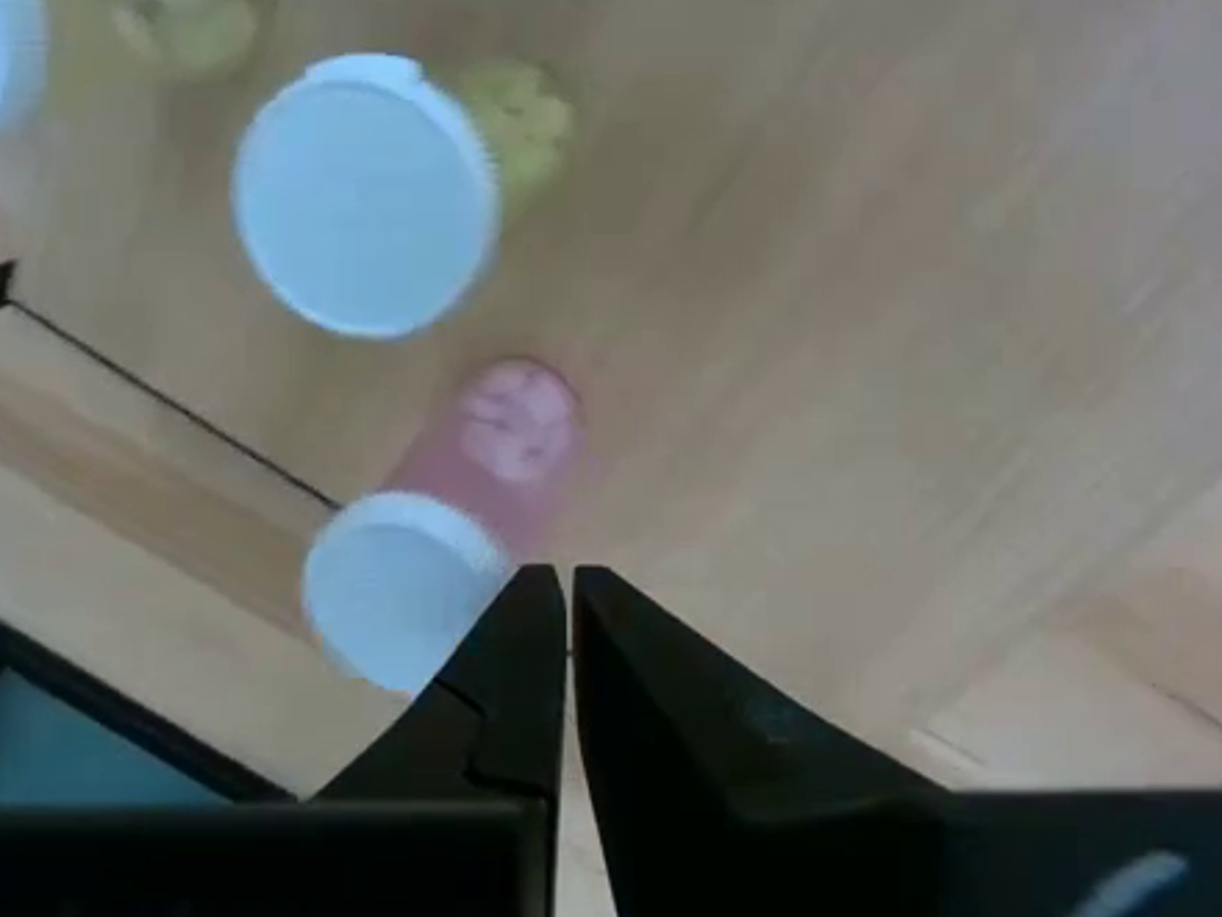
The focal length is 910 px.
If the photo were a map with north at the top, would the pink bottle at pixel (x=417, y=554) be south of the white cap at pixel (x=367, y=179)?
yes

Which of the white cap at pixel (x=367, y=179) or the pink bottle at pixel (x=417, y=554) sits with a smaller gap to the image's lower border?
the pink bottle

